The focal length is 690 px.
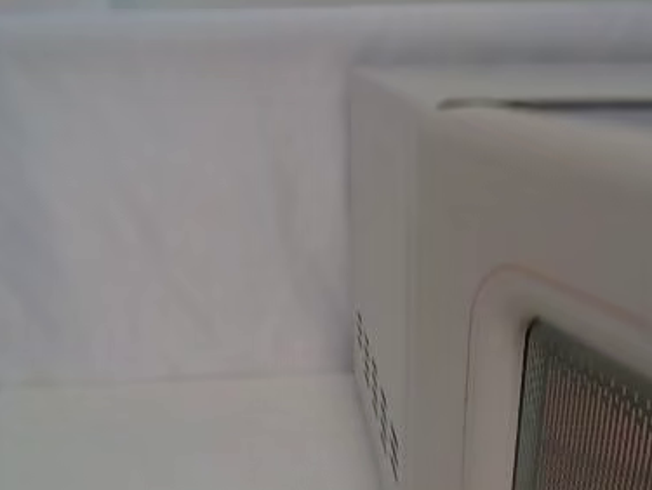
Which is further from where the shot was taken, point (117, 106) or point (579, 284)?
point (117, 106)

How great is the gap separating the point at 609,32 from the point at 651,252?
16.80 inches

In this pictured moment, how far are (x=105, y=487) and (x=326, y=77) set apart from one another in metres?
0.33

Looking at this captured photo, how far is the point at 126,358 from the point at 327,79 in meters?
0.29

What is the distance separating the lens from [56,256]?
564 mm

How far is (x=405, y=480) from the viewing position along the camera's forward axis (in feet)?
1.05

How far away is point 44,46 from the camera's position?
1.688 ft

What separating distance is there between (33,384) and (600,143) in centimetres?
55.3

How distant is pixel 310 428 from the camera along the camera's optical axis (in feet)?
1.72

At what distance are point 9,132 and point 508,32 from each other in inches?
14.86

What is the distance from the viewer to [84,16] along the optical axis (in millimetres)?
515

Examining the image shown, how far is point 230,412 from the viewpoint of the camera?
546 millimetres

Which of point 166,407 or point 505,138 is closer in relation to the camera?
point 505,138

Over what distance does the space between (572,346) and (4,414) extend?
0.50 metres

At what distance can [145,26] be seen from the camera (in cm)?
51.2

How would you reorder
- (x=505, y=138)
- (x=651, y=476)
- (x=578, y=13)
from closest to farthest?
(x=651, y=476) → (x=505, y=138) → (x=578, y=13)

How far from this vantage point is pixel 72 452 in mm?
497

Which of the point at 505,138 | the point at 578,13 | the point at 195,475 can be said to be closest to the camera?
the point at 505,138

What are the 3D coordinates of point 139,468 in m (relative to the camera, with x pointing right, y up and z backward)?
(-0.131, -0.157, -0.478)

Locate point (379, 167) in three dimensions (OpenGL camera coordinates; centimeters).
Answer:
(2.9, 4.0, -36.8)

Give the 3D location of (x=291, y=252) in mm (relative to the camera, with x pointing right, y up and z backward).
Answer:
(-28, -7, -567)

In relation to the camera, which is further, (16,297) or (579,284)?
(16,297)

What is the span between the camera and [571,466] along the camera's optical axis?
0.644ft
